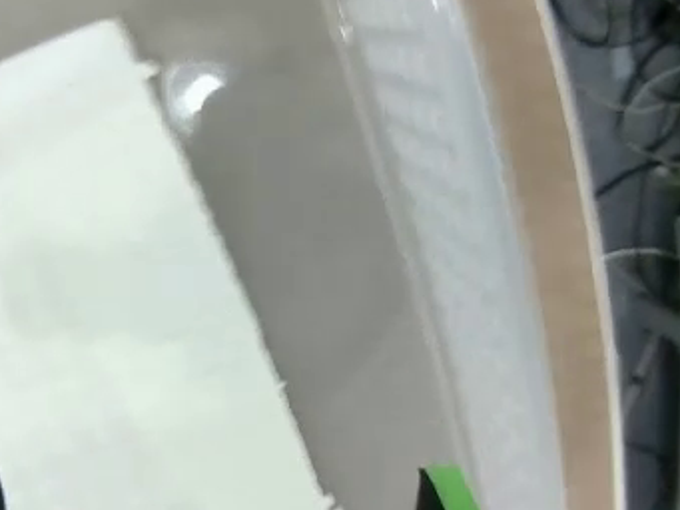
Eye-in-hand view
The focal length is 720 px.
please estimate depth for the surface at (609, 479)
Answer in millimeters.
Somewhere near 268 millimeters.

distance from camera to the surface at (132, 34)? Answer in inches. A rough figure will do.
Close to 8 inches.

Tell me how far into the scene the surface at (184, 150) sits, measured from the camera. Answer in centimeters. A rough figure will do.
About 20 centimeters from the camera.

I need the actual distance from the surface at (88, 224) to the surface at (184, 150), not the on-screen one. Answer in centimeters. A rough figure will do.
About 4 centimeters.

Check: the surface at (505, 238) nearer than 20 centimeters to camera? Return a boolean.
True

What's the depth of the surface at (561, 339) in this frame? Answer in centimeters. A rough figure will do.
About 24 centimeters.

